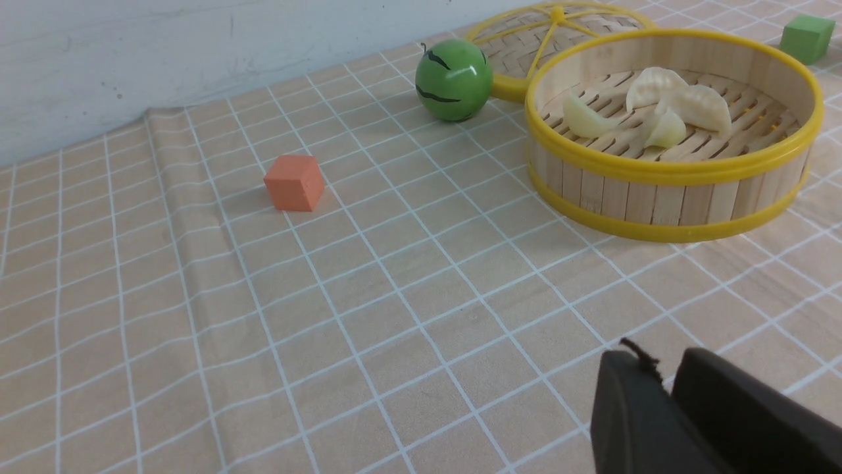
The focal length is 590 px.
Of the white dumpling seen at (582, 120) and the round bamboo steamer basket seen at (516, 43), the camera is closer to the white dumpling.
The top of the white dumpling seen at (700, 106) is 6.0 centimeters above the tabletop.
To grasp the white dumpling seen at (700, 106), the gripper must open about 3.1 centimeters.
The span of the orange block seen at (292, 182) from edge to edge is 5.4 centimeters.
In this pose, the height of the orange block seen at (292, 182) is 3.7 centimeters.
